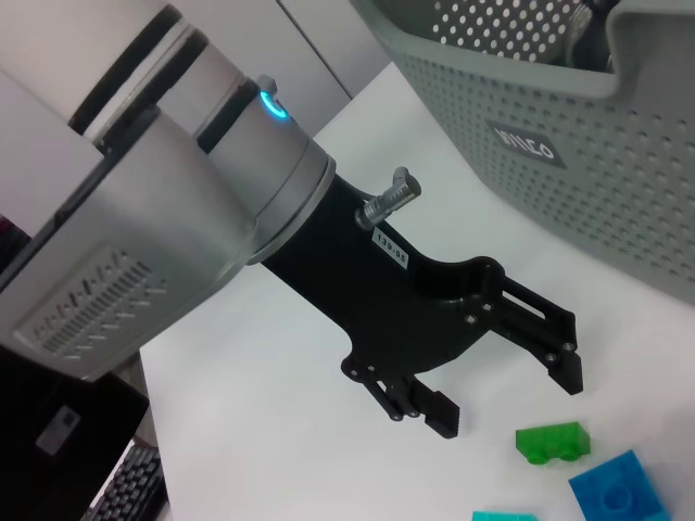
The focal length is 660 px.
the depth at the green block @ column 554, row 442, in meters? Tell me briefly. From the lens, the green block @ column 554, row 442 is about 0.309 m away.
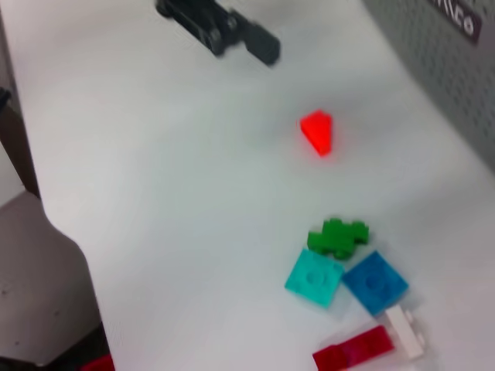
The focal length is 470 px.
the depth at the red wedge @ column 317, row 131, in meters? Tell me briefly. From the lens, the red wedge @ column 317, row 131 is about 0.363 m away.
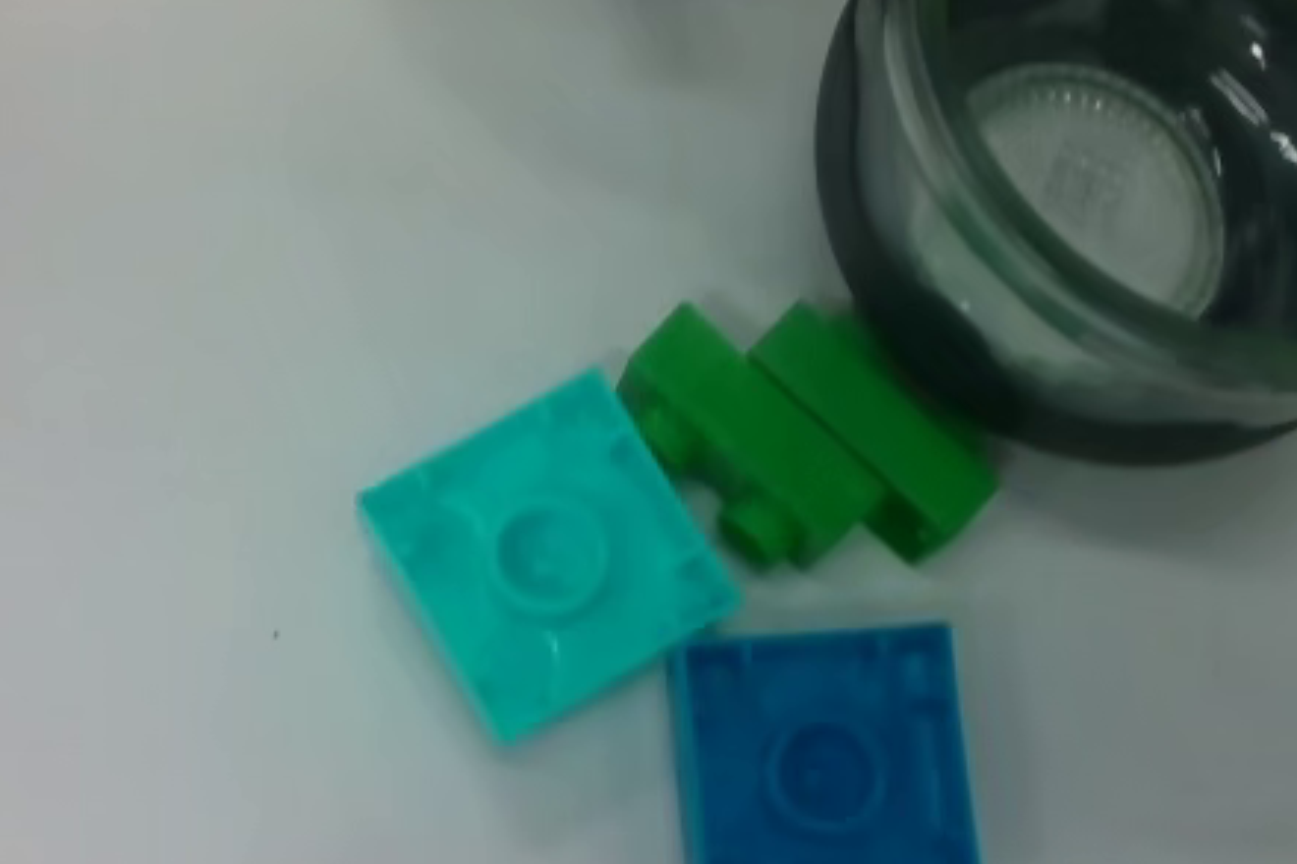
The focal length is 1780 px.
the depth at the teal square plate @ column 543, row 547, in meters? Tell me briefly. From the lens, the teal square plate @ column 543, row 547 is about 0.196 m away.
